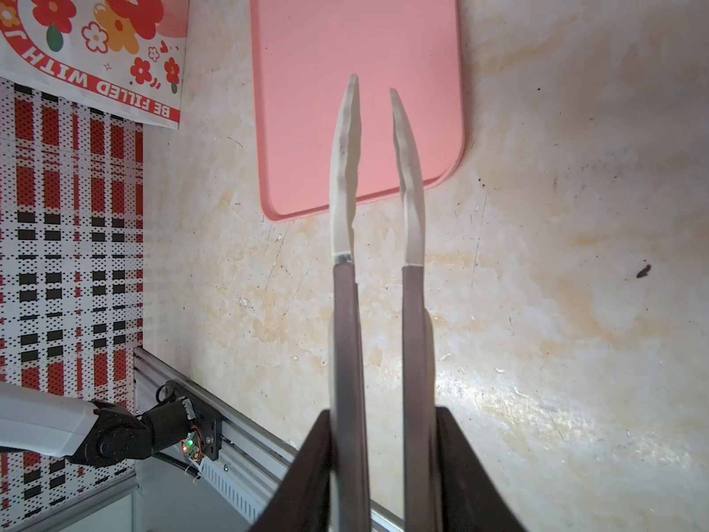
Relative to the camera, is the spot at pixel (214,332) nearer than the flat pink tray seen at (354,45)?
No.

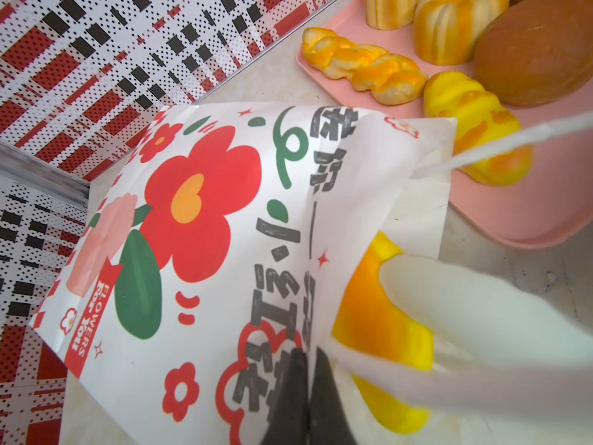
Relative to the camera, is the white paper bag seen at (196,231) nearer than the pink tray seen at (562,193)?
Yes.

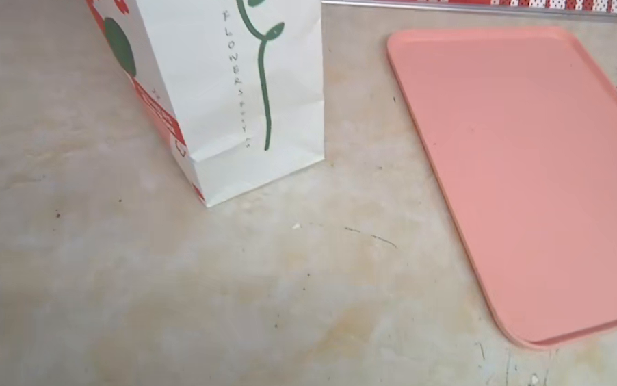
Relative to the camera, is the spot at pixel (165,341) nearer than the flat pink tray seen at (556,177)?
Yes.

